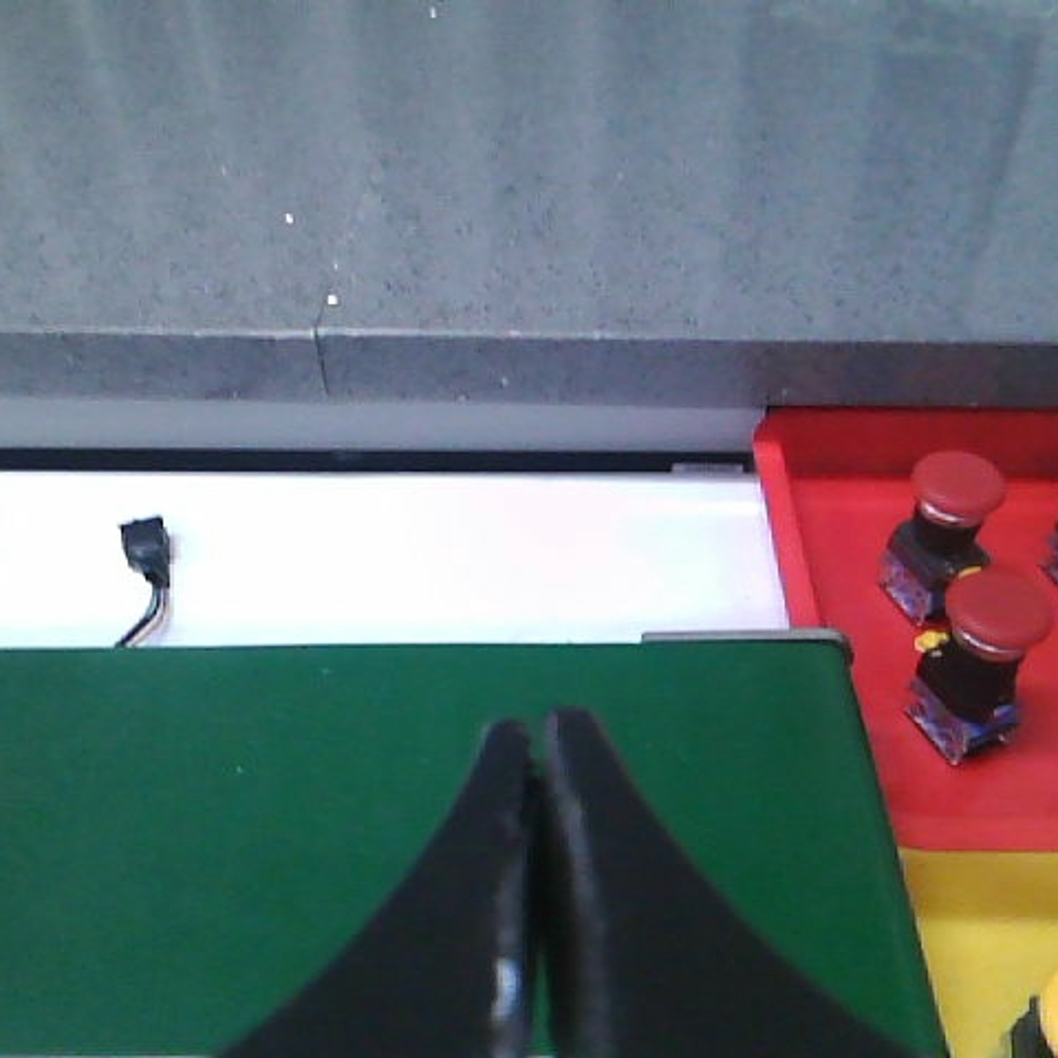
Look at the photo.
Moving sideways at a steady speed, the red button at pixel (959, 486) would exit the picture slowest by heading which way, right or left? Answer in JSON. Answer: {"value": "left"}
Between the red tray at pixel (1052, 792) and the image centre, which has the smaller pixel x-coordinate, the object or the centre? Answer in JSON. Answer: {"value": "the centre"}
